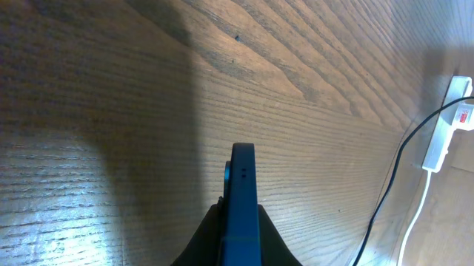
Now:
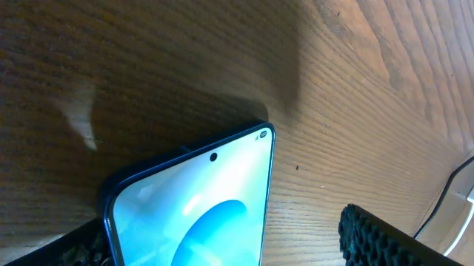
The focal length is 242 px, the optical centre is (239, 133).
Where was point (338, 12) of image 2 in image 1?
[232, 60]
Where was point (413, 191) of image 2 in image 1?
[363, 176]
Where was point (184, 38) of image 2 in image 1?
[87, 124]
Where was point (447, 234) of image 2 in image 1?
[412, 202]
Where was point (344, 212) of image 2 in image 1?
on the gripper
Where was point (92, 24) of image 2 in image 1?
out of view
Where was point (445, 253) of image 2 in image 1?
[414, 219]
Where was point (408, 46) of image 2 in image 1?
[313, 64]
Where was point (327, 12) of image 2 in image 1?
[221, 63]
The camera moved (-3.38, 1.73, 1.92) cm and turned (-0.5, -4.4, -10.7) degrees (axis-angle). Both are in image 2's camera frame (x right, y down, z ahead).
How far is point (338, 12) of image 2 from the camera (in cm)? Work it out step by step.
Match in image 1: (232, 60)
Lens distortion: small
Corrected for the turn = (232, 60) rotated by (0.5, 4.4, 10.7) degrees = (264, 59)
Parallax in x = 264 - 338 = -74 px
Pixels from centre = 264 - 239 = 25 px
Depth = (focal length × move right - pixels from centre × move ahead) / parallax = (242 × (-3.38) - 25 × 1.92) / (-74) = (-817.96 - 48) / (-74) = -865.96 / (-74) = 11.7 cm
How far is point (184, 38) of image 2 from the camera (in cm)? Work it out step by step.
Match in image 1: (87, 124)
Lens distortion: small
Corrected for the turn = (87, 124) rotated by (0.5, 4.4, 10.7) degrees = (116, 97)
Parallax in x = 116 - 184 = -68 px
Pixels from centre = 116 - 239 = -123 px
Depth = (focal length × move right - pixels from centre × move ahead) / parallax = (242 × (-3.38) - (-123) × 1.92) / (-68) = (-817.96 - (-236.16)) / (-68) = -581.8 / (-68) = 8.6 cm
